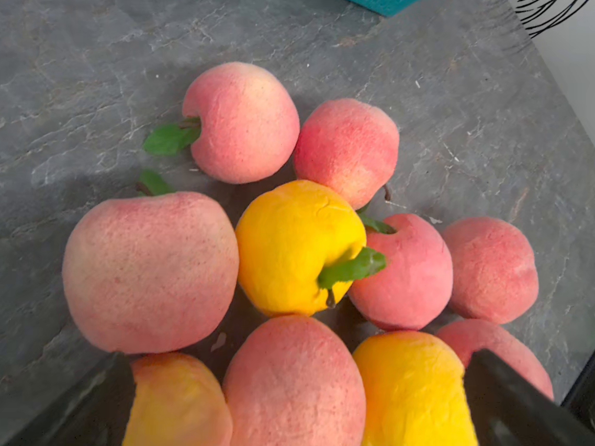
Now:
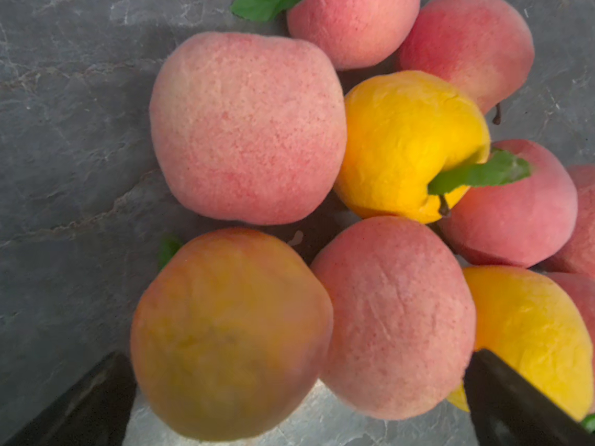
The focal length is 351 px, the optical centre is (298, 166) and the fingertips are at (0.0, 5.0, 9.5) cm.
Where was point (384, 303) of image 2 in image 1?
[275, 403]
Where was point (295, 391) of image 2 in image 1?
out of view
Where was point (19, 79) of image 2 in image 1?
out of view
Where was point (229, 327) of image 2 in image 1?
out of view
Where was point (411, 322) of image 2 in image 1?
[297, 416]
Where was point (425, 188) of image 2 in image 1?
[314, 283]
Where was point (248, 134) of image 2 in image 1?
[138, 292]
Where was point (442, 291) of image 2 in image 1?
[323, 382]
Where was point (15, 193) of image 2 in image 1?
out of view
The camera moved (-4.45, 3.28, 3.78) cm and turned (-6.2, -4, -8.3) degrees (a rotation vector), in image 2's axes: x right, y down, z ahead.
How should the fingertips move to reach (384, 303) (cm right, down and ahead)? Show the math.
In image 1: (275, 403)
Lens distortion: small
Corrected for the turn = (275, 403) rotated by (6.2, 4, 8.3) degrees = (271, 347)
Shift in x = 271 - 384 = -113 px
Pixels from centre = 271 - 298 = -27 px
Depth = (focal length × move right - pixels from centre × move ahead) / shift = (351 × (-4.45) - (-27) × 3.78) / (-113) = (-1561.95 - (-102.06)) / (-113) = -1459.89 / (-113) = 12.9 cm
Right of the camera ≈ 3.2 cm
Down from the camera ≈ 4.7 cm
From the fingertips = (right, down, depth) - fingertips = (3.2, 4.7, 12.9) - (0.0, 5.0, 9.5) = (3.2, -0.3, 3.4) cm
Between the fingers? no
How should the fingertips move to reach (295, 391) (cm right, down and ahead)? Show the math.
In image 1: out of view, so can't triangulate
Estimated depth ≈ 11.0 cm
Right of the camera ≈ -0.1 cm
Down from the camera ≈ 6.6 cm
From the fingertips = (right, down, depth) - fingertips = (-0.1, 6.6, 11.0) - (0.0, 5.0, 9.5) = (-0.1, 1.6, 1.5) cm
Between the fingers? no
